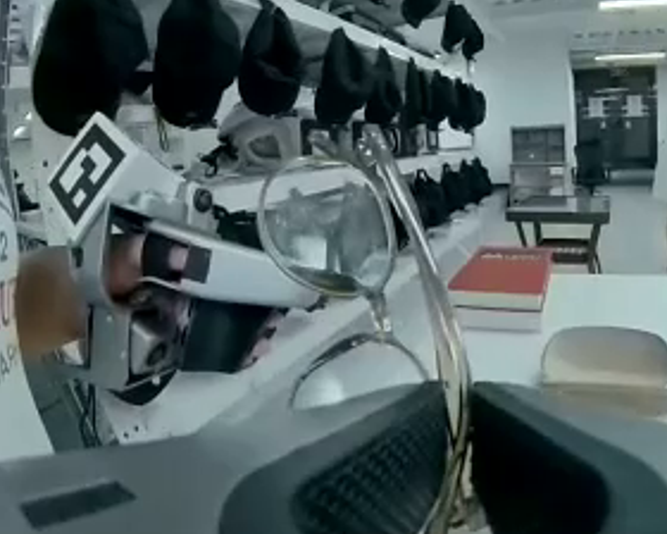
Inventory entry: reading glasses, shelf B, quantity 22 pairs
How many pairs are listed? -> The entry lists 22 pairs.
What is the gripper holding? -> A pair of eyeglasses
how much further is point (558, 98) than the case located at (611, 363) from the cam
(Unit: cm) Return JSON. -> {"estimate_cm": 342.5}
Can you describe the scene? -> A gripper is in the foreground of a bright indoor room, with a red-covered book on a white table ahead. Shelves along the left hold rows of black, bag-like items, and another device with a black-and-white square marker is nearby. A dark table stands farther back near a doorway.
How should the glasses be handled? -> Grip gently and avoid touching the lenses.
